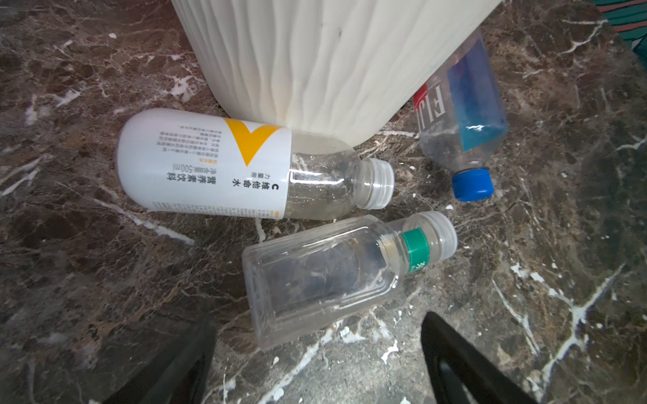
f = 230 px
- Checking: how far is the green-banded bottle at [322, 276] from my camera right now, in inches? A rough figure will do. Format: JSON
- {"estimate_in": 6}
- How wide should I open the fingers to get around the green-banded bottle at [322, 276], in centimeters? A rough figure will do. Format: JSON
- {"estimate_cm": 6}
